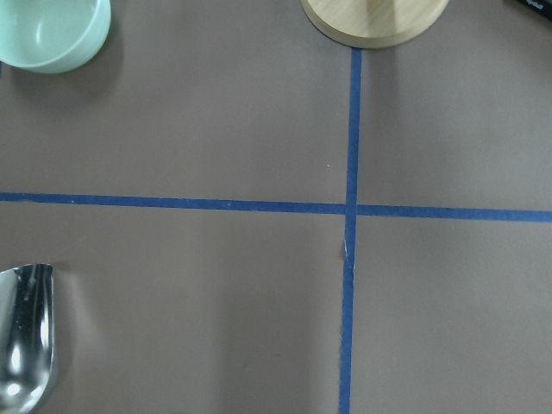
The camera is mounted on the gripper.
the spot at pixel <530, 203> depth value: 13.8 in
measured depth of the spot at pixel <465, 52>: 14.7 in
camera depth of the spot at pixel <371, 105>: 15.0 in
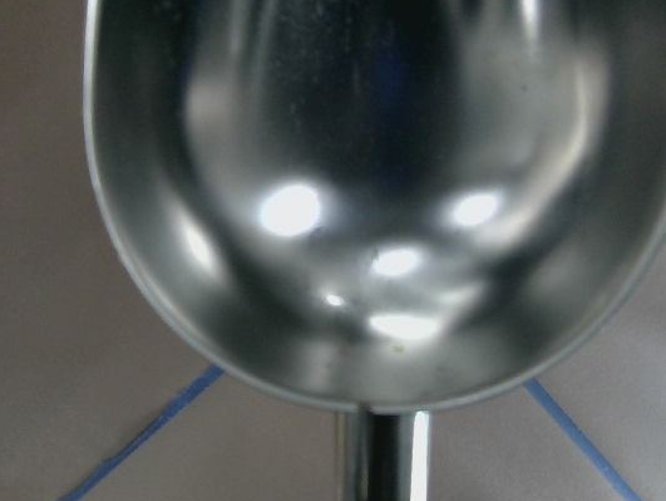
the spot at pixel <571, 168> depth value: 4.6 in
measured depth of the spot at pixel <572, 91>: 4.7 in
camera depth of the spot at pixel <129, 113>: 4.4 in
